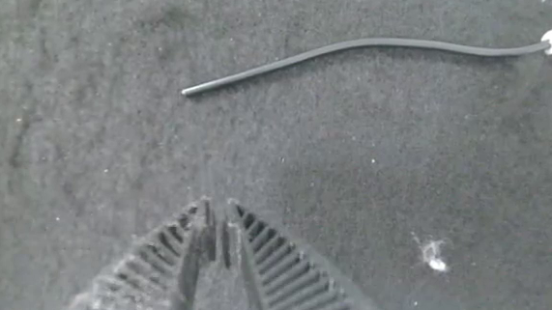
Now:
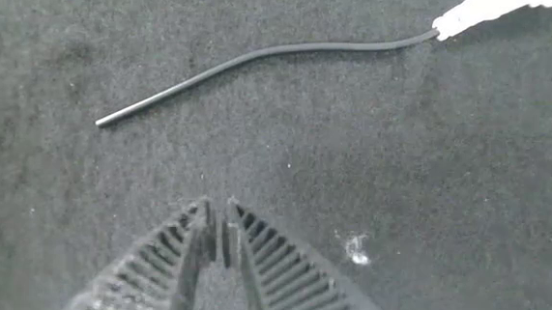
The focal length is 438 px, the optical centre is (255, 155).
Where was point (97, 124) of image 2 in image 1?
[181, 92]
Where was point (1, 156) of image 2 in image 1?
[80, 112]
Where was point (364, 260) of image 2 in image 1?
[442, 266]
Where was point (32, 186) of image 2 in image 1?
[108, 147]
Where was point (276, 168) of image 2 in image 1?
[361, 161]
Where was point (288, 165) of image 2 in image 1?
[373, 160]
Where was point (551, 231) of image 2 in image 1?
out of view
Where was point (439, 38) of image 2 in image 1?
[548, 51]
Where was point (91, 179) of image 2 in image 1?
[169, 147]
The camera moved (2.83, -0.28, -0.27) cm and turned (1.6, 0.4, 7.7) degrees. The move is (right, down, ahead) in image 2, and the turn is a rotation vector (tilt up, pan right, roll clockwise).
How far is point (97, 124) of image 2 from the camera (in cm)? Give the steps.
Match in image 1: (181, 92)
Lens distortion: small
Corrected for the turn = (181, 92) rotated by (-1.6, -0.4, -7.7) degrees = (171, 115)
Disparity in x = 171 - 97 = 74 px
Pixels from centre = 171 - 255 = -84 px
Depth = (focal length * move right - pixels from centre * move ahead) / disparity = (438 * 2.83 - (-84) * (-0.27)) / 74 = (1239.54 - 22.68) / 74 = 1216.86 / 74 = 16.4 cm
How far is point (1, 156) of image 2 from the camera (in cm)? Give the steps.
Match in image 1: (80, 112)
Lens distortion: small
Corrected for the turn = (80, 112) rotated by (-1.6, -0.4, -7.7) degrees = (73, 148)
Disparity in x = 73 - 1 = 72 px
Pixels from centre = 73 - 255 = -182 px
Depth = (focal length * move right - pixels from centre * move ahead) / disparity = (438 * 2.83 - (-182) * (-0.27)) / 72 = (1239.54 - 49.14) / 72 = 1190.4 / 72 = 16.5 cm
